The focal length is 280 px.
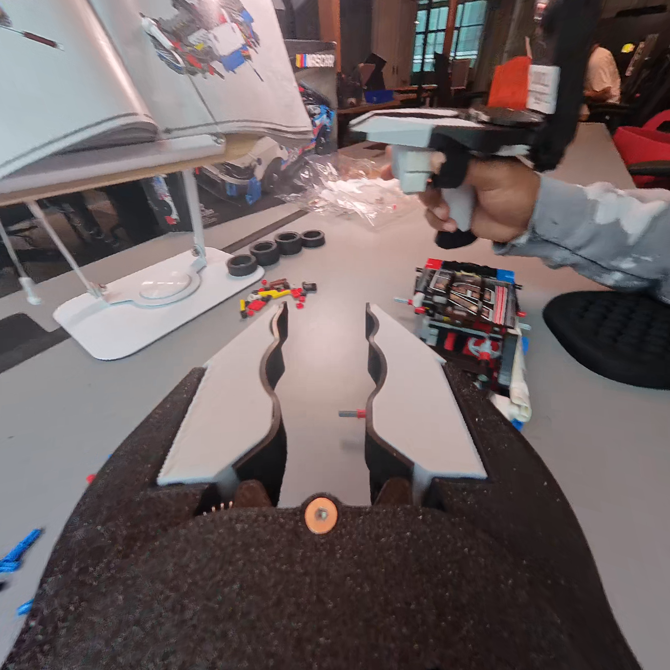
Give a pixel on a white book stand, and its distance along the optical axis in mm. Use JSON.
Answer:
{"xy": [119, 308], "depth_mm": 350}

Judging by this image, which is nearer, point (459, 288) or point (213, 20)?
point (459, 288)

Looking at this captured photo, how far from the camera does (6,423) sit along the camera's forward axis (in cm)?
23.5

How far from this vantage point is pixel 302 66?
1.742ft

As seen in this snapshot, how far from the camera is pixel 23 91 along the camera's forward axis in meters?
0.184

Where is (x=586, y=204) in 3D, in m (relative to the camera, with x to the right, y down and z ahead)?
(0.234, -0.121, 0.261)

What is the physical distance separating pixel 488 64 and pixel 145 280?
6.965m

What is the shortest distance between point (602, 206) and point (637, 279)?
3.45 inches

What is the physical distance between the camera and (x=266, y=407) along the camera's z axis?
78 mm

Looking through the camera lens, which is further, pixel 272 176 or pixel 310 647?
pixel 272 176

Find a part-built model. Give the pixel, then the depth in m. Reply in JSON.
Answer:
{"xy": [467, 319], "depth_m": 0.211}

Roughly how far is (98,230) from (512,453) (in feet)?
6.132

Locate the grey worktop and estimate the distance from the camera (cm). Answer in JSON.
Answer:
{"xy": [326, 380], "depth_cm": 25.8}

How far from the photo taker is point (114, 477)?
6.1cm

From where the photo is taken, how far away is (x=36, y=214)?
24.7 centimetres

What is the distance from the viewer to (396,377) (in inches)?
3.54

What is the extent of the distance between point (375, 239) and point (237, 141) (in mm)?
250

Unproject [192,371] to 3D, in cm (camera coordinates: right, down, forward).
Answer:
(-4.6, 1.2, 9.1)

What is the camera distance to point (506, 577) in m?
0.044

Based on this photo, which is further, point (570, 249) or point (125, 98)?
point (570, 249)
